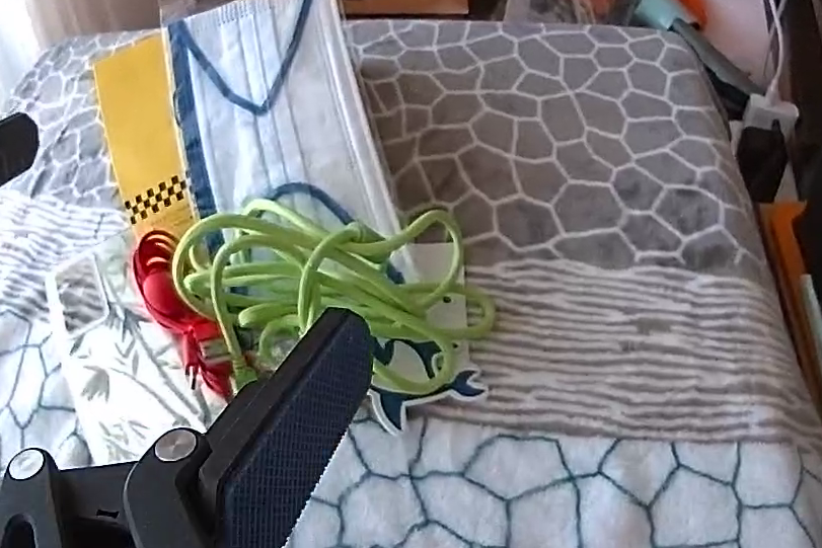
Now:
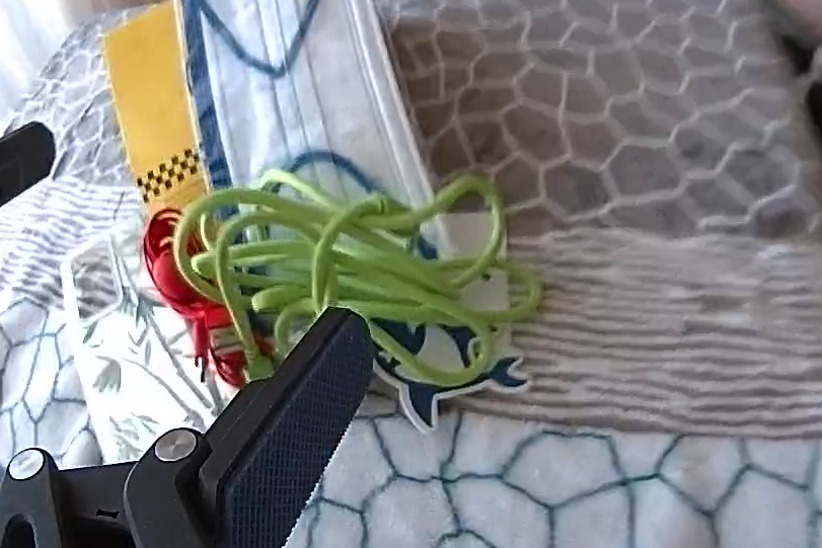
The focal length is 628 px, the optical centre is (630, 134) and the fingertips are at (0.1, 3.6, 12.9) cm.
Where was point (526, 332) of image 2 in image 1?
[483, 349]
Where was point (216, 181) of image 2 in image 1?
[201, 207]
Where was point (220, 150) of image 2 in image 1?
[205, 179]
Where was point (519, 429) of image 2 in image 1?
[477, 433]
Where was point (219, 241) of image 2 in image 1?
[216, 261]
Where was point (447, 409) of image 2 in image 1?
[414, 415]
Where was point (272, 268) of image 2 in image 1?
[254, 288]
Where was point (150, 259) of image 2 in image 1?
[140, 277]
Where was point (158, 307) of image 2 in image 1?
[144, 322]
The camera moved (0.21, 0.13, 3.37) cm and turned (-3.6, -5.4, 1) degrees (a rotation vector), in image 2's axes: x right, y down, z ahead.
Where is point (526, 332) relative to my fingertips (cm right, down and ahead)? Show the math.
Match in image 1: (483, 349)
Lens distortion: too large to triangulate
Depth by eye ≈ 22.3 cm
Right of the camera ≈ -3.8 cm
Down from the camera ≈ 7.4 cm
Offset = (right, down, depth) - fingertips = (-3.8, 7.4, 22.3) - (0.1, 3.6, 12.9) = (-3.9, 3.8, 9.4) cm
Would the fingertips close on that exact spot? no
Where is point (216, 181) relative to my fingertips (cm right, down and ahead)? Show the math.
Match in image 1: (201, 207)
Lens distortion: too large to triangulate
Depth by eye ≈ 22.0 cm
Right of the camera ≈ -17.3 cm
Down from the camera ≈ 2.0 cm
Offset = (right, down, depth) - fingertips = (-17.3, 2.0, 22.0) - (0.1, 3.6, 12.9) = (-17.4, -1.6, 9.1) cm
Would the fingertips close on that exact spot? no
